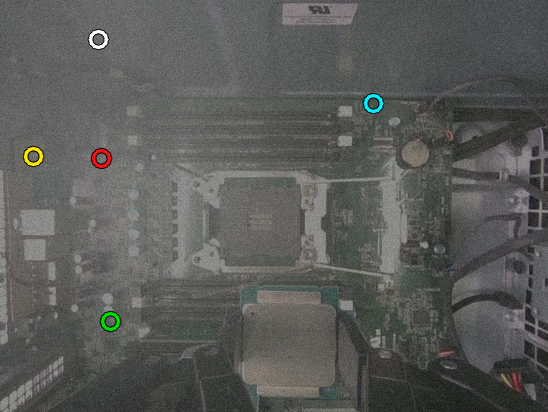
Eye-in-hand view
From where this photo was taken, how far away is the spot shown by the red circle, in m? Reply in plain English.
The camera is 0.255 m from the spot shown by the red circle.
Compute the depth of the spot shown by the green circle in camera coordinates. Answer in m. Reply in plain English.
Around 0.259 m.
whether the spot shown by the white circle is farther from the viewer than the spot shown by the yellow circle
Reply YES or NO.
NO
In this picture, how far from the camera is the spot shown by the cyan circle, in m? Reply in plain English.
About 0.252 m.
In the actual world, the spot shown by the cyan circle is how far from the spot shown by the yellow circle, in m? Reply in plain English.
About 0.250 m apart.
